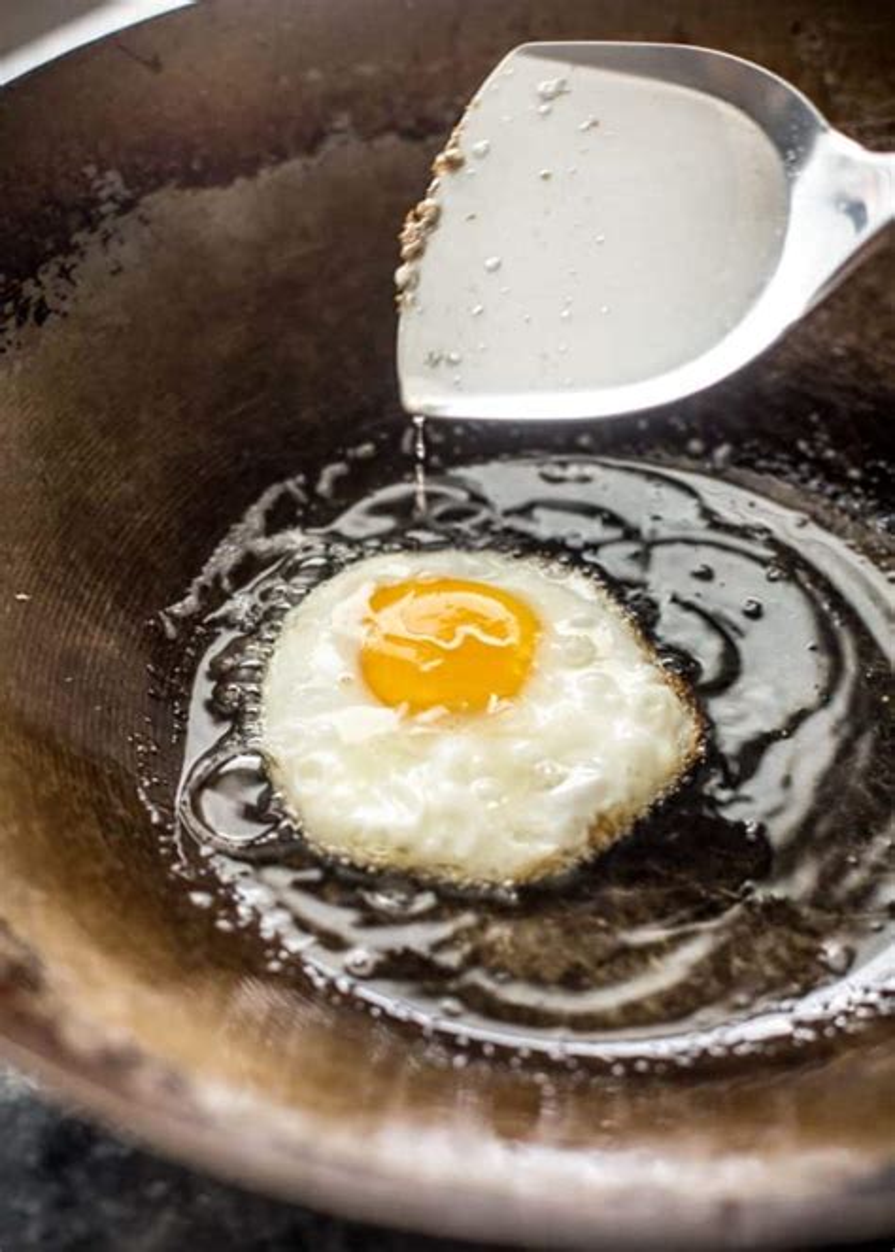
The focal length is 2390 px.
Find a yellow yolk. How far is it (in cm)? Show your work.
Position in the image: (446, 644)
Edge pixels: (361, 646), (537, 641)
Size in pixels = √((537 − 361)² + (646 − 641)²) = 176 px
True size ≈ 4.0 cm
Depth = focal length × true size / size in pixels = 2390 × 4.0 / 176 = 54.3 cm
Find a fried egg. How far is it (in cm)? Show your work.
Position in the image: (469, 718)
Edge pixels: (265, 703), (699, 733)
Size in pixels = √((699 − 265)² + (733 − 703)²) = 435 px
True size ≈ 9.6 cm
Depth = focal length × true size / size in pixels = 2390 × 9.6 / 435 = 52.7 cm
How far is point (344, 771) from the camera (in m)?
0.520
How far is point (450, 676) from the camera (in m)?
0.532
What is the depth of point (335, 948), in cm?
49.5
